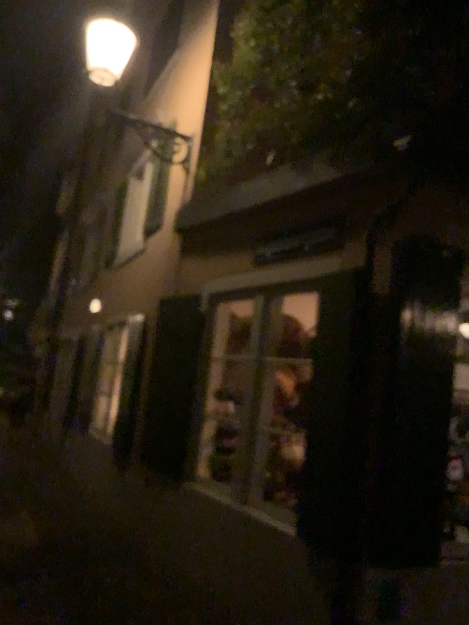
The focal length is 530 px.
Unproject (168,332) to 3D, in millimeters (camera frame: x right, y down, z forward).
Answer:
(-577, 233, 4715)

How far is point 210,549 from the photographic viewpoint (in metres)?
3.71

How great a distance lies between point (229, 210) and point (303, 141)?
128cm

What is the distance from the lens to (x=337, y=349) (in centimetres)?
296

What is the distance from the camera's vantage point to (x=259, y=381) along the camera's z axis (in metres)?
3.74

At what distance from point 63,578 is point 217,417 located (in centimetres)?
166

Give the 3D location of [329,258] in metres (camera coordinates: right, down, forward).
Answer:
(0.60, -0.29, 3.32)

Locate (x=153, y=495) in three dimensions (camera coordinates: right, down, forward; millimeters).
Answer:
(-678, 1616, 4520)

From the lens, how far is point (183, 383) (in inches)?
175

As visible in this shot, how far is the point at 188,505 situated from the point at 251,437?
0.84 meters

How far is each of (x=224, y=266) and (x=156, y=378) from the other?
1.23m

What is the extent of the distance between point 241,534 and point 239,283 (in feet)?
5.86

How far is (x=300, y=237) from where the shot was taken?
3.58 m

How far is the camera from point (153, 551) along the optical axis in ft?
14.3

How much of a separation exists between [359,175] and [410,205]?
360 millimetres

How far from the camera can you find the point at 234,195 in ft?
13.5

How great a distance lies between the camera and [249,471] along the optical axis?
3732 millimetres

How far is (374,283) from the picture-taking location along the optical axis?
2.95 metres
